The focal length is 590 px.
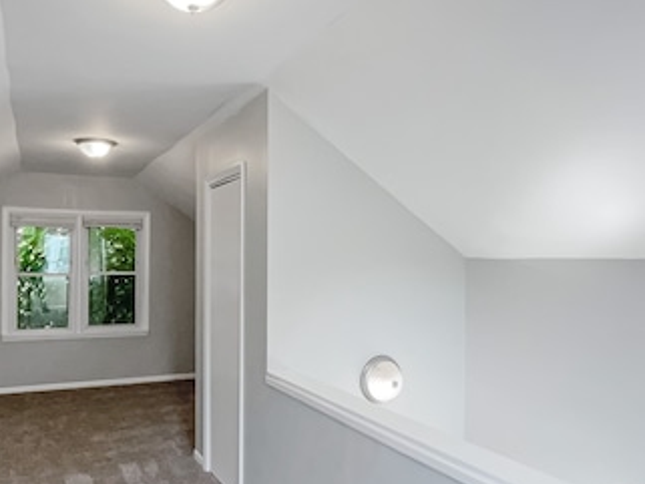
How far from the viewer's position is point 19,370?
5.59 m

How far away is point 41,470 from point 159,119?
236cm

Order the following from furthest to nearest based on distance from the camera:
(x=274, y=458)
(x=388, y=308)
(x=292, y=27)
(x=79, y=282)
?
(x=79, y=282), (x=388, y=308), (x=274, y=458), (x=292, y=27)

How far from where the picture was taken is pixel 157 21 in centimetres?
215

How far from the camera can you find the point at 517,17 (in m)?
1.75

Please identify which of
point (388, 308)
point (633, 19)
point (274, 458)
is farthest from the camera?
point (388, 308)

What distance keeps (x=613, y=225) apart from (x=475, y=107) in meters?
0.75

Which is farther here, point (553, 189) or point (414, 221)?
point (414, 221)

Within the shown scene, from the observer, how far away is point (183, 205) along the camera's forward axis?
590cm

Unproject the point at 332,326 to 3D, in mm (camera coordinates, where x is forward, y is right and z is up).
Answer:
(2992, 37, -437)

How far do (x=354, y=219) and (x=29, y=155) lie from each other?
9.87 ft

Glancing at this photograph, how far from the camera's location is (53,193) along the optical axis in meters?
5.77

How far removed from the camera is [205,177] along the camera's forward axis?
3.75 metres

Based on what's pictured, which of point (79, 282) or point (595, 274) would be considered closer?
point (595, 274)

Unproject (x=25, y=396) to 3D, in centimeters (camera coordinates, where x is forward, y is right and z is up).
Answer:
(540, -291, -151)

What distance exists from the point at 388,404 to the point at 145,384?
369 cm

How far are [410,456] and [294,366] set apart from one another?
116 cm

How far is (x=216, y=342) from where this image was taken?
3.57m

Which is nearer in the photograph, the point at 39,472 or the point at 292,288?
the point at 292,288

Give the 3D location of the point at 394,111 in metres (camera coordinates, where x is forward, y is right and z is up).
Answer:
(2.49, 0.28, 0.52)

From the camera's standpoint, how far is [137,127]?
12.1 feet

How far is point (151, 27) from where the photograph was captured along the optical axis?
220 cm

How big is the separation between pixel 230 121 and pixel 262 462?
1859 mm
